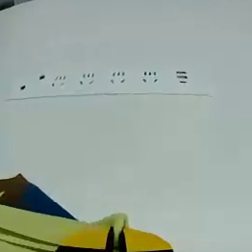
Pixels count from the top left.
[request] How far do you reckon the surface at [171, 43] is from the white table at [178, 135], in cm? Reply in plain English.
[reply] The distance separating the surface at [171, 43] and the white table at [178, 135] is roughly 18 cm.
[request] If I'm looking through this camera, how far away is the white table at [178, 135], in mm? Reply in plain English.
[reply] In this image, the depth of the white table at [178, 135] is roughly 201 mm.
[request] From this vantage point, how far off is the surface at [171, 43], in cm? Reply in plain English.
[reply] The camera is separated from the surface at [171, 43] by 31 cm.
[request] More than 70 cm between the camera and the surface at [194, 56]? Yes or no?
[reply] no
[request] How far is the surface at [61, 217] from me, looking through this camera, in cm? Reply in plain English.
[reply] The z-distance from the camera to the surface at [61, 217] is 14 cm.
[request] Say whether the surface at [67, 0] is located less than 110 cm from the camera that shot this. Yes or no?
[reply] yes
